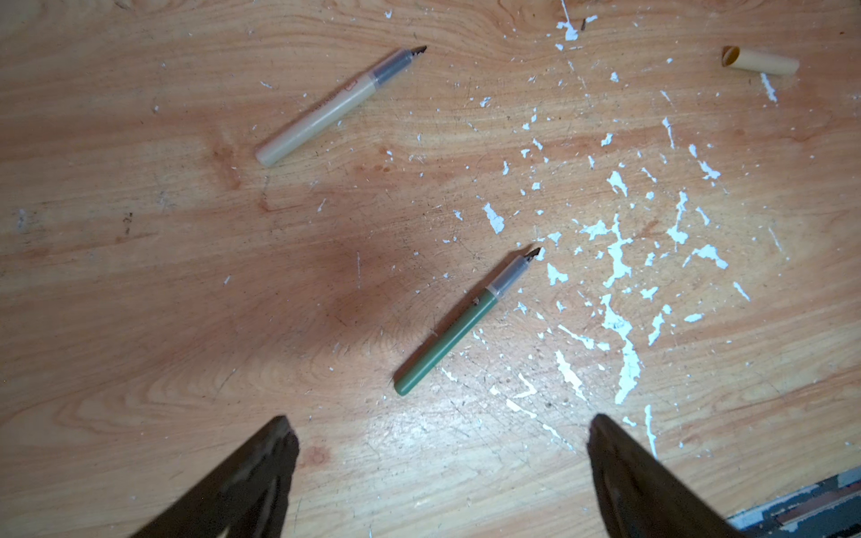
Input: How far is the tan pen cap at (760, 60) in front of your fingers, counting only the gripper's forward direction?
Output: about 21.3 centimetres
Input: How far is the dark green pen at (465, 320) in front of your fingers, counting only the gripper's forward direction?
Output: about 8.8 centimetres
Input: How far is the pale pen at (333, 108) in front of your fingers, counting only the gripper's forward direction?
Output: about 13.6 centimetres
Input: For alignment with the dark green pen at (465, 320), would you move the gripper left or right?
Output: right
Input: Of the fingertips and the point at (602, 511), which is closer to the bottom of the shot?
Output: the point at (602, 511)
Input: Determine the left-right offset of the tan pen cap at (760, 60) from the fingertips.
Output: 25.4 centimetres right
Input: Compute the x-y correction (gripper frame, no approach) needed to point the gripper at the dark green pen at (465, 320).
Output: 1.9 centimetres right, 2.7 centimetres down
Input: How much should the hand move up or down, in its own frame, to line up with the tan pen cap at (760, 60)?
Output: 11.2 centimetres up
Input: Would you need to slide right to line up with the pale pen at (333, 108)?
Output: no
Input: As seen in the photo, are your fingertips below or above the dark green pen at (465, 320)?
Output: below
